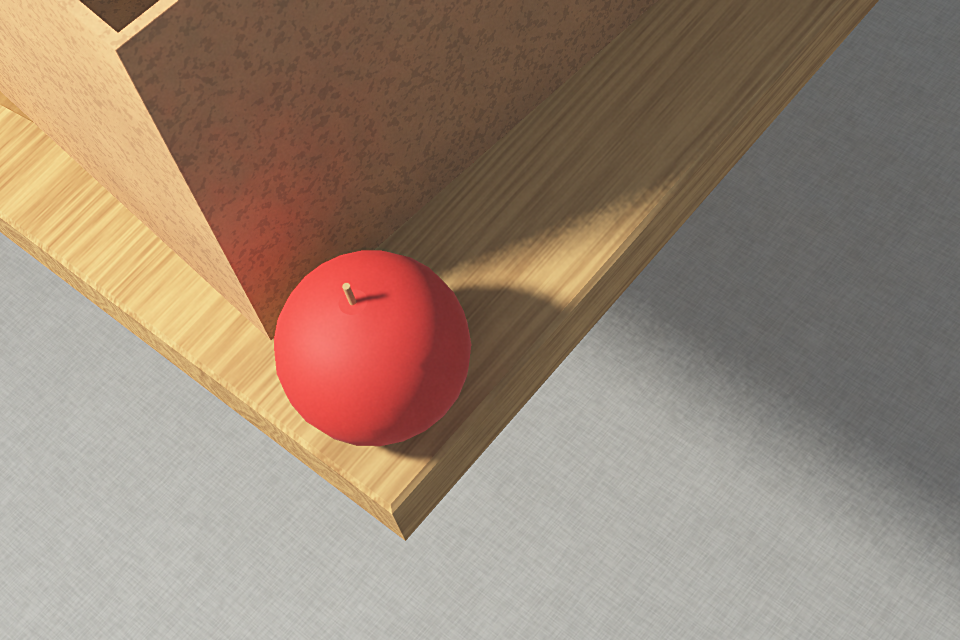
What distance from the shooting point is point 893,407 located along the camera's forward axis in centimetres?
127.0

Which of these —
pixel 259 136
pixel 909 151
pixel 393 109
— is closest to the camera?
pixel 259 136

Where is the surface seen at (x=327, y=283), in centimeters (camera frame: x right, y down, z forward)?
(-5.1, -1.2, 54.3)

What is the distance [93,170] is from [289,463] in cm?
70.2

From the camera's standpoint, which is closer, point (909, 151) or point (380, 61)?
point (380, 61)

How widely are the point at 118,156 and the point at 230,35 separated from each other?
0.107 meters

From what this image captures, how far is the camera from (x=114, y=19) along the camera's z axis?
700 mm

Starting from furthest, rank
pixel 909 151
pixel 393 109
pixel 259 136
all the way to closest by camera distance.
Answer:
pixel 909 151 > pixel 393 109 > pixel 259 136

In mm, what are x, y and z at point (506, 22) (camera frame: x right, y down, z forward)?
(10, -109, 595)

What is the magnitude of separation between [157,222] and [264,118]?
10.7 cm

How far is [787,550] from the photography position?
122.5 cm

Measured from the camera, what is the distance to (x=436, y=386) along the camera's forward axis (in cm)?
54.1

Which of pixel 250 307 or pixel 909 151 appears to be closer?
pixel 250 307

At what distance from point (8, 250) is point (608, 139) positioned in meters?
0.979

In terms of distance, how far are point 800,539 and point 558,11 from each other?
27.87 inches

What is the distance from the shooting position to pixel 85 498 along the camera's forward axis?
1.340 metres

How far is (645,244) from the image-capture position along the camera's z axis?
2.030ft

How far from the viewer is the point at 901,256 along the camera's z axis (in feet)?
4.387

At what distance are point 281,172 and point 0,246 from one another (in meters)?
1.007

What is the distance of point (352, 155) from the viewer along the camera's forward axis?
1.888ft

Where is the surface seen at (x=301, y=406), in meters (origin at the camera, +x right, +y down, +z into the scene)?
(-0.060, 0.029, 0.547)

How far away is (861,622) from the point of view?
1.188 m
